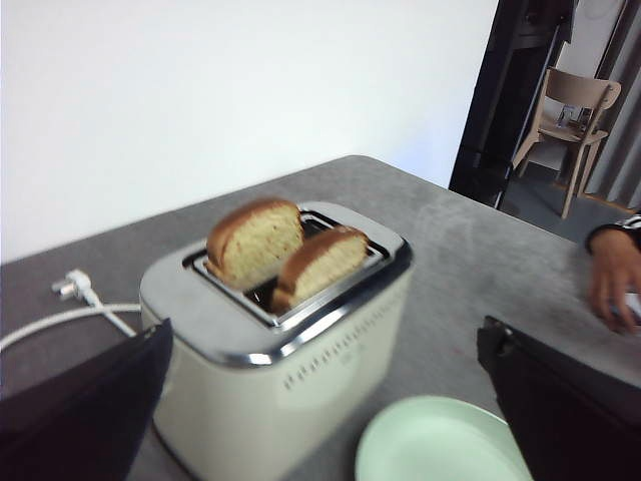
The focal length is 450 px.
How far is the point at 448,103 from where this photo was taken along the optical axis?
58.29 inches

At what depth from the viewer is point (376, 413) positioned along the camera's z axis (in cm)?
50.4

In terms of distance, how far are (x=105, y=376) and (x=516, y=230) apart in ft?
3.030

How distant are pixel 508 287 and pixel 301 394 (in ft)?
1.602

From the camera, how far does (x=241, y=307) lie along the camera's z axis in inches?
14.20

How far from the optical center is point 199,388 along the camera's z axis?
35.2 cm

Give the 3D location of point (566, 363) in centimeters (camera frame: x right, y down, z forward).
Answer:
(5.2, 2.7, 10.0)

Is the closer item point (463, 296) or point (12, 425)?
point (12, 425)

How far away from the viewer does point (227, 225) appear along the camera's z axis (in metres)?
0.392

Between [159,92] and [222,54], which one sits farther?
[222,54]

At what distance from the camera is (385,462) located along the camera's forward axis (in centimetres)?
44.8

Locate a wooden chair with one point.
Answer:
[572,119]

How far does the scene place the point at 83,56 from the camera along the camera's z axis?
60.9 cm

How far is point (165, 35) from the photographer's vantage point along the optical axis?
0.680m

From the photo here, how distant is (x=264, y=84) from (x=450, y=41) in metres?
0.705

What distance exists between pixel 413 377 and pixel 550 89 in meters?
2.769

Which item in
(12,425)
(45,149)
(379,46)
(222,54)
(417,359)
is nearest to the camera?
(12,425)

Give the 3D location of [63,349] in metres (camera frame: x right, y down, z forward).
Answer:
(-0.305, 0.125, 0.528)
